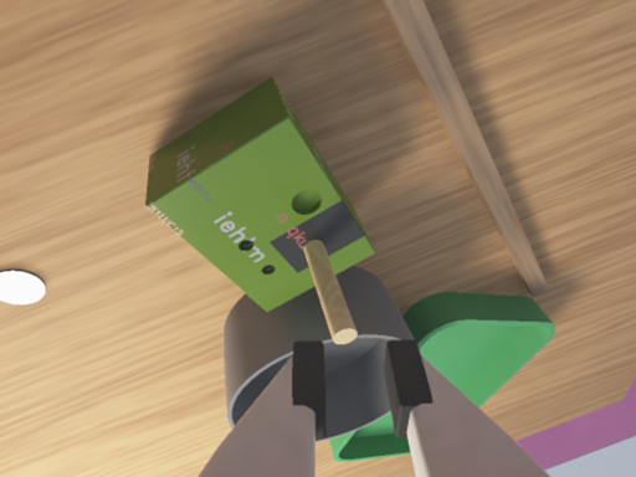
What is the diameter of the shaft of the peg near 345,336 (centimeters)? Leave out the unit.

1

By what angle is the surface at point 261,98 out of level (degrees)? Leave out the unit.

90

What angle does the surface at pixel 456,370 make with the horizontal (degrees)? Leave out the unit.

0

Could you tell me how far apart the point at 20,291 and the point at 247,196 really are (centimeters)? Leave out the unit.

13

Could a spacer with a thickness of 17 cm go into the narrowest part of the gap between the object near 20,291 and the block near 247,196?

no

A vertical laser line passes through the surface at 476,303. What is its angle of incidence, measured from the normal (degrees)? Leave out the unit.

90

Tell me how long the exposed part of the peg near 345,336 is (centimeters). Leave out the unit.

5

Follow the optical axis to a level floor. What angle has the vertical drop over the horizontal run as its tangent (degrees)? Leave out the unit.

46

